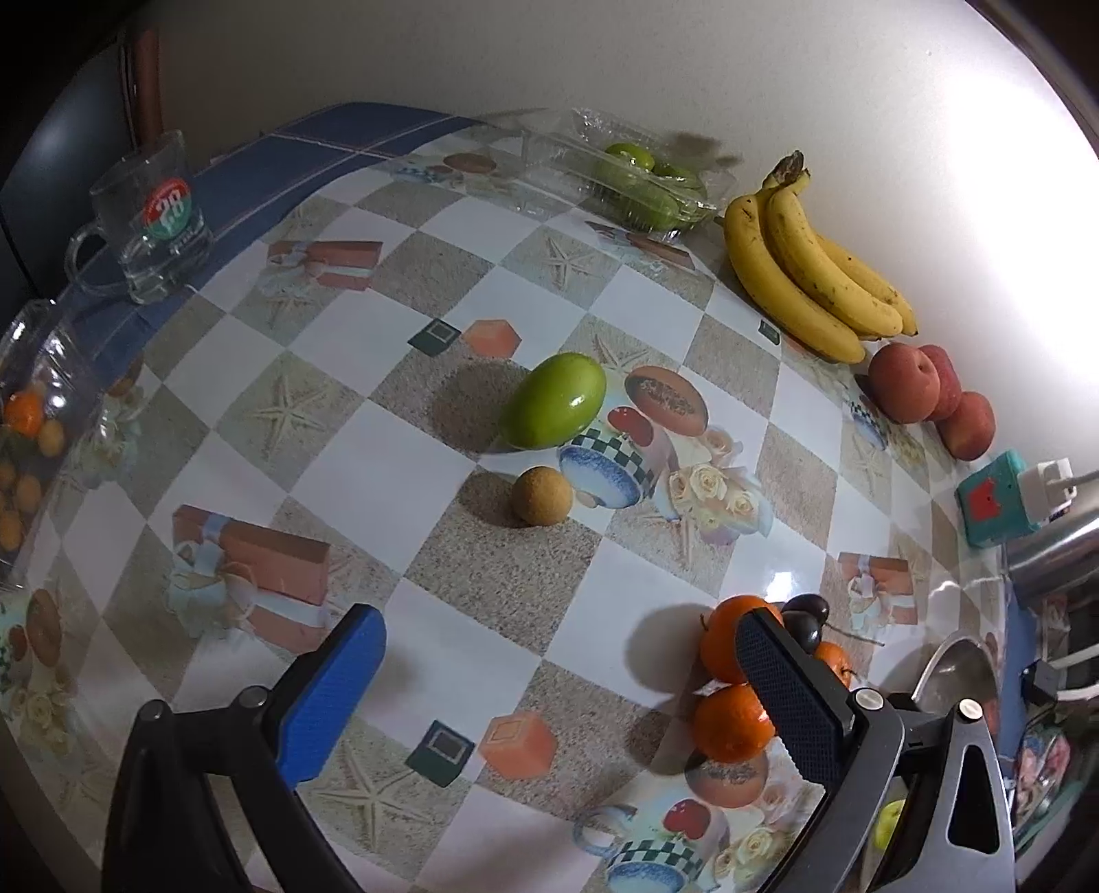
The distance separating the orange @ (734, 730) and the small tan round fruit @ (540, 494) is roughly one hundred twenty-six millimetres.
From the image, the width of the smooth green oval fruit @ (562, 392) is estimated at thirty-three millimetres.
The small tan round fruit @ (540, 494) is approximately twenty-five millimetres in width.
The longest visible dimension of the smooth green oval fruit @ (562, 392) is fifty-two millimetres.
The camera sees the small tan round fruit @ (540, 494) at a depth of one hundred sixty-eight millimetres.
